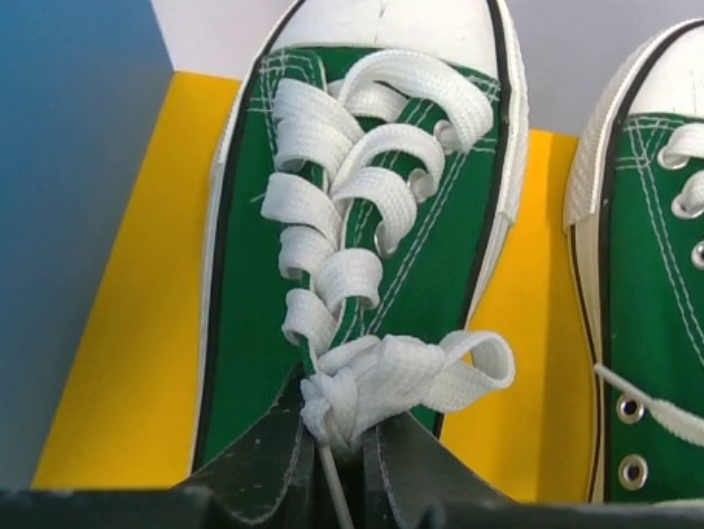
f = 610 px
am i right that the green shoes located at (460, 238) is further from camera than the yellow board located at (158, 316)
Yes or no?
no

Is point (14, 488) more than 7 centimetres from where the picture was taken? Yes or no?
yes

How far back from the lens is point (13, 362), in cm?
16.0 centimetres

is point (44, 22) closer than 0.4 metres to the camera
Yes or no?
yes

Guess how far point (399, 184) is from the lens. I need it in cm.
13.7 centimetres

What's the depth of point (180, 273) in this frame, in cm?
21.4 centimetres

